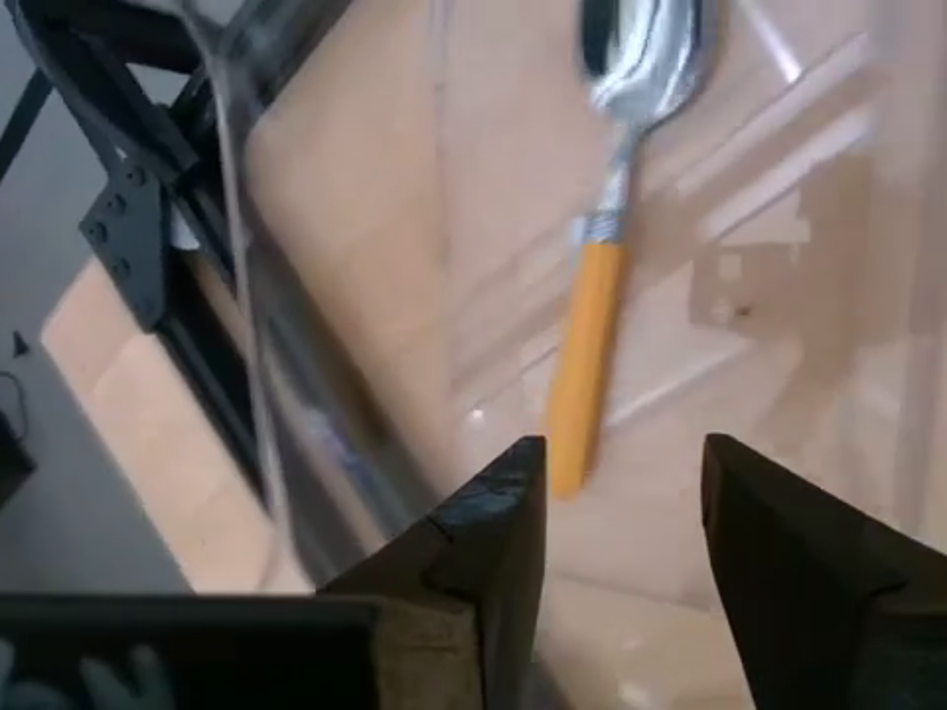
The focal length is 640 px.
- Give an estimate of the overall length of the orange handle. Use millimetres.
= 94
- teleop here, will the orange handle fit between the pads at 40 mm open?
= yep
